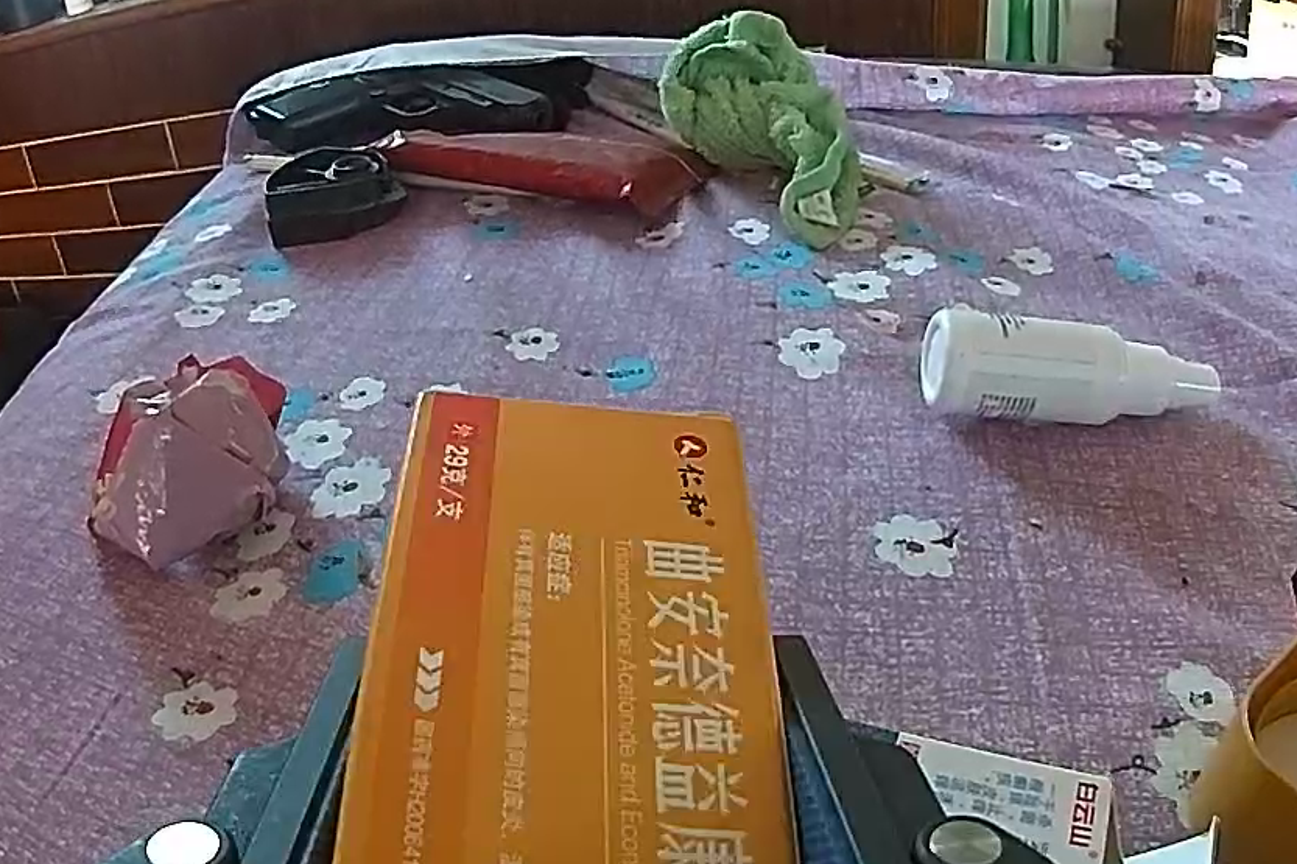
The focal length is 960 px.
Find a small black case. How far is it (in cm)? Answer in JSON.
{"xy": [333, 196], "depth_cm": 42.6}
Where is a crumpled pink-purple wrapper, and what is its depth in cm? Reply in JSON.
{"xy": [189, 469], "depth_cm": 23.8}
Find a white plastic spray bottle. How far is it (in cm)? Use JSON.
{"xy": [1065, 368], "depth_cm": 25.2}
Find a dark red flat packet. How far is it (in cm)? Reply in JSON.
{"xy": [544, 168], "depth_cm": 41.8}
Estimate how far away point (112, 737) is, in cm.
19.6
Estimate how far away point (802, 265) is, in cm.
36.7
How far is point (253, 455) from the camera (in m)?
0.246
